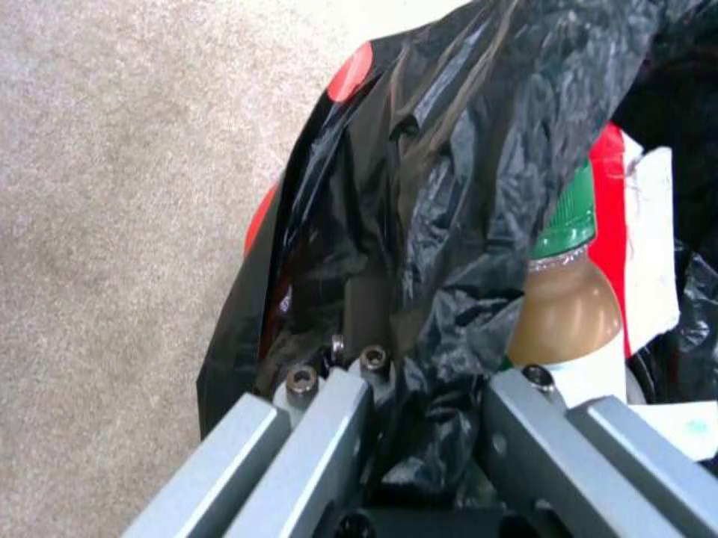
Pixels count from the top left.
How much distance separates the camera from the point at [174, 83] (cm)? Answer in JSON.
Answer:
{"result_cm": 41.3}
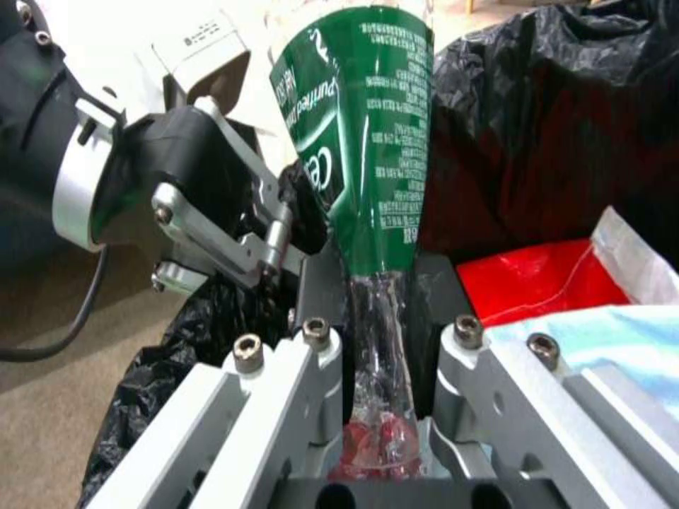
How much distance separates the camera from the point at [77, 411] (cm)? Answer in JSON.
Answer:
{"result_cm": 61.8}
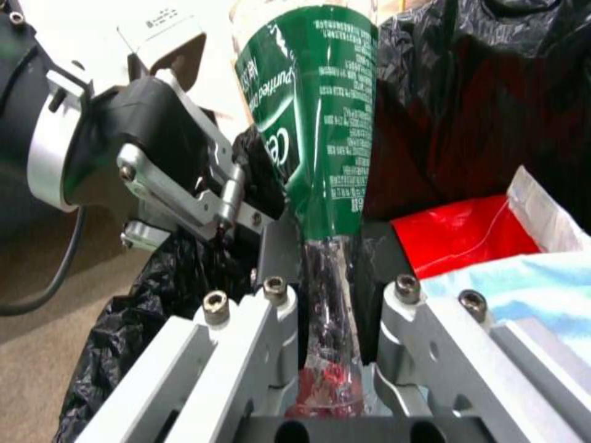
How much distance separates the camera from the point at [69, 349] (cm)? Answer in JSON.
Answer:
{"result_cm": 62.5}
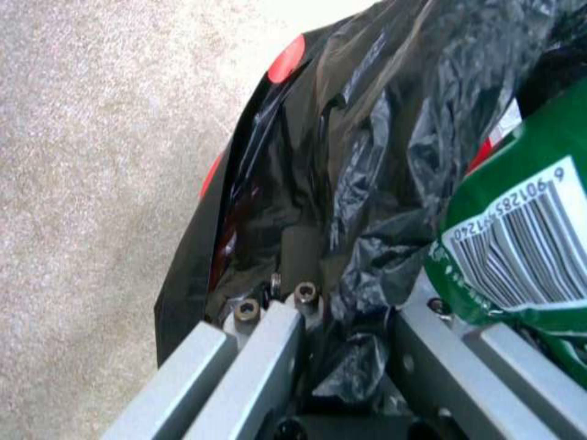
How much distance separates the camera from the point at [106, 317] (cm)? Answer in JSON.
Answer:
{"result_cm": 33.9}
